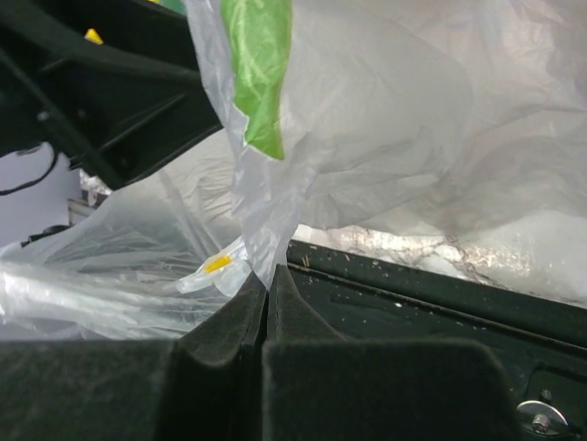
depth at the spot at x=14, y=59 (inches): 5.8
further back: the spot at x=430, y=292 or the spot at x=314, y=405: spot at x=430, y=292
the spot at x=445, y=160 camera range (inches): 10.6
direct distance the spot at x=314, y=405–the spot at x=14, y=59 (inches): 7.0
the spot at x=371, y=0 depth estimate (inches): 11.4
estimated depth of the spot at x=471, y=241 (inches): 10.4
